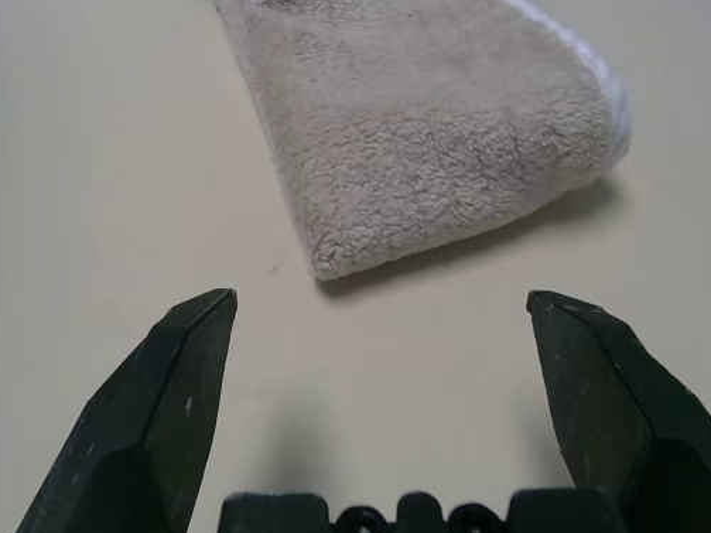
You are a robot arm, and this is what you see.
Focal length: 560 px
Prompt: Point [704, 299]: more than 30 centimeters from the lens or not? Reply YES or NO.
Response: NO

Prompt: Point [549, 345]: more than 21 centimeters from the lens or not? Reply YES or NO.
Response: NO

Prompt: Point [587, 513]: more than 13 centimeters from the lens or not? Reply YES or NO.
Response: NO

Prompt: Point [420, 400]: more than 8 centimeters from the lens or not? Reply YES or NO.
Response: YES

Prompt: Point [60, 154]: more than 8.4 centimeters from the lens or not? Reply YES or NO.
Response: YES

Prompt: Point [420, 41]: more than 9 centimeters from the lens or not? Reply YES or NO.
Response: YES

